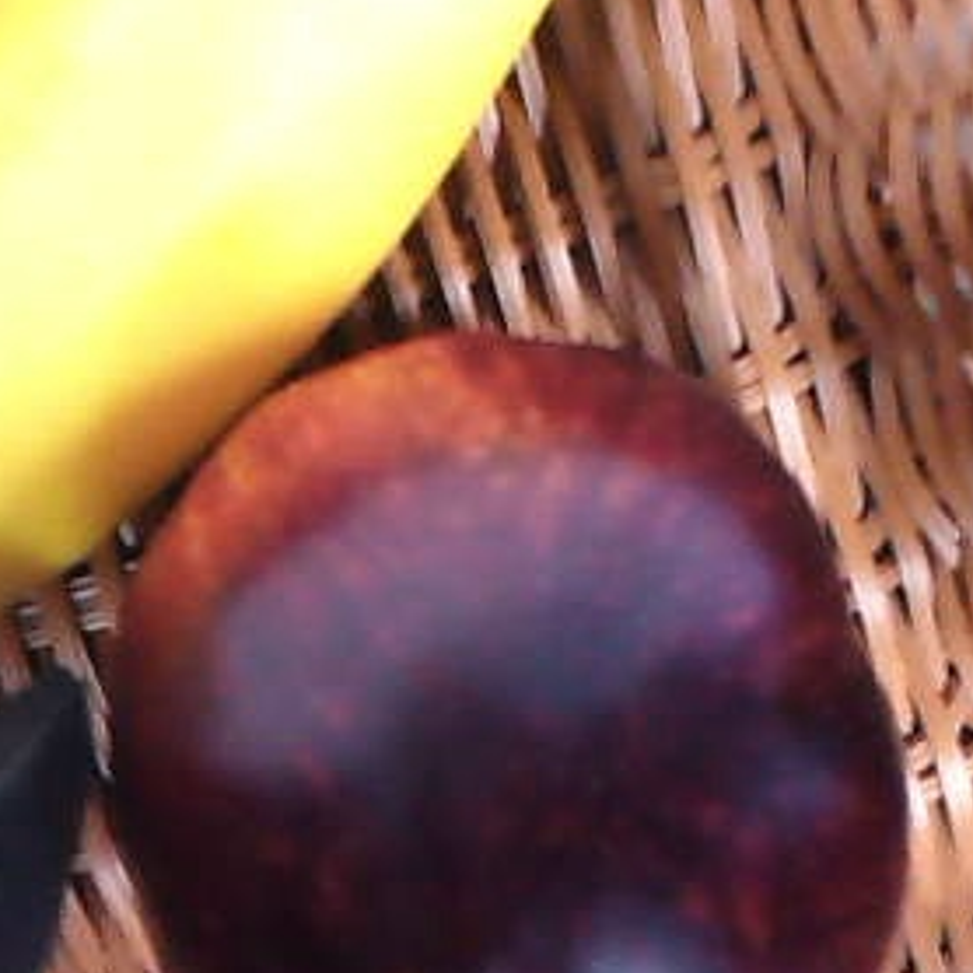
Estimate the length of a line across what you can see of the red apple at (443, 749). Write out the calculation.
Real size ≈ 5.3 cm
Edges: (117, 749), (897, 749)
Size in pixels = 897 − 117 = 780 px
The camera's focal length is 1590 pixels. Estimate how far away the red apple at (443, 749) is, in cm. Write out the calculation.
Depth = focal length × real size ÷ size in pixels = 1590 × 5.3 ÷ 780 = 10.8 cm
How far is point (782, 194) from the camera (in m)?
0.163
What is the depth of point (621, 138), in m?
0.163
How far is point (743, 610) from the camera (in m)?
0.105
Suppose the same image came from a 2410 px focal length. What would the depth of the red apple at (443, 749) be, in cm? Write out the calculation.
Depth = focal length × real size ÷ size in pixels = 2410 × 5.3 ÷ 780 = 16.4 cm
